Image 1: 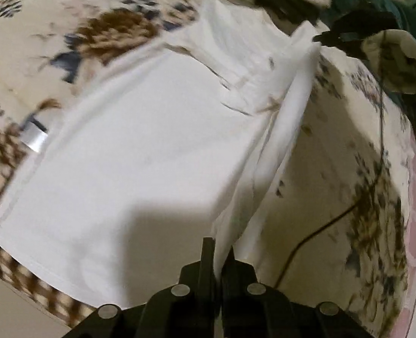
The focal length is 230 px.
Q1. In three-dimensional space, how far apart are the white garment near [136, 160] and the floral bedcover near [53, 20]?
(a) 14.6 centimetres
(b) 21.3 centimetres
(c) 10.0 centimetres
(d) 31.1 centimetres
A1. d

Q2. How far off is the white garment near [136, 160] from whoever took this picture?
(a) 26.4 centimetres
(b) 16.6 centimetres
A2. a

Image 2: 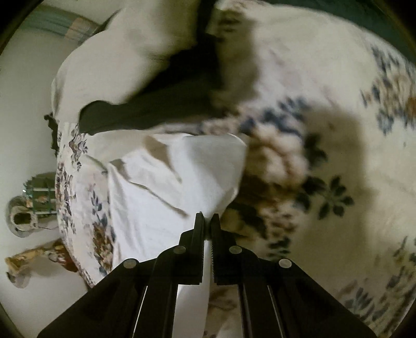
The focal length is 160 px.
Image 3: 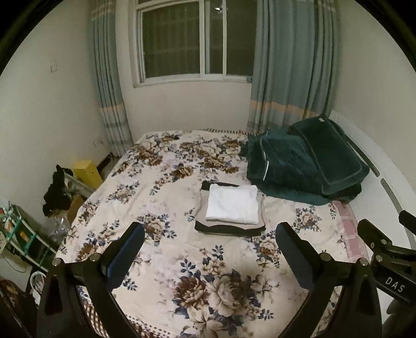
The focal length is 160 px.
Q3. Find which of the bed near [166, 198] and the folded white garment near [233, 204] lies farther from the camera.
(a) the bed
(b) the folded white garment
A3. a

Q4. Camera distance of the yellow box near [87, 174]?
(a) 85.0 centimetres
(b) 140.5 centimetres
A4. b

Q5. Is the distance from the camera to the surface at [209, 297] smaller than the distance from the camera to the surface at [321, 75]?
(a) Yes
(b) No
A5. a

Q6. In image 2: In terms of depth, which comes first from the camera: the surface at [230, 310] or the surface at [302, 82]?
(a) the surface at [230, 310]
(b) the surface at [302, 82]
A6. b

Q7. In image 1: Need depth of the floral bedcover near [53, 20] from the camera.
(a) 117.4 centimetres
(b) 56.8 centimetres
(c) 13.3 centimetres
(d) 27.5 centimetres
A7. d

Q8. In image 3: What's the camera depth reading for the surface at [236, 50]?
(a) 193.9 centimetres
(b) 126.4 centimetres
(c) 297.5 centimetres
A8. b

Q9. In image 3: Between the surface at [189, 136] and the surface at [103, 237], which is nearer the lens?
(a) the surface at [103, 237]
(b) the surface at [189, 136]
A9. a

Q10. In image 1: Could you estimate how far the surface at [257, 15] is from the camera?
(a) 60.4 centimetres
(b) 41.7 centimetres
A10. b

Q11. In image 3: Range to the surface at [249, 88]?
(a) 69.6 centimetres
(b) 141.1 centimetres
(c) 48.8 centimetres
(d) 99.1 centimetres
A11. b

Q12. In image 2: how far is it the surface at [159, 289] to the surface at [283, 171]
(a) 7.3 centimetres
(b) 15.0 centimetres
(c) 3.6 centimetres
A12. b

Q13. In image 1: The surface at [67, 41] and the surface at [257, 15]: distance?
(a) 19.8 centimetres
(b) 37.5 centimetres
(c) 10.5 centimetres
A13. b

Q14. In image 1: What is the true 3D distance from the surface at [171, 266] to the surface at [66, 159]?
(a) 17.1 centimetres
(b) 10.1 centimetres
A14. a

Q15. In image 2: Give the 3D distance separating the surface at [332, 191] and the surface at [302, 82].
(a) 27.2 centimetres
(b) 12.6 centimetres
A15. b

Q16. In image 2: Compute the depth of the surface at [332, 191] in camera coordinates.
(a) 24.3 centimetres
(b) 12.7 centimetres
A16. b

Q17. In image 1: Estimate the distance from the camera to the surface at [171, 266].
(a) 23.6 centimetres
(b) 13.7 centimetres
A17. a

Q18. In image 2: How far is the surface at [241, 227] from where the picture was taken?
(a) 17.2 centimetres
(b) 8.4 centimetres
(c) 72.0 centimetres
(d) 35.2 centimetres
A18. a

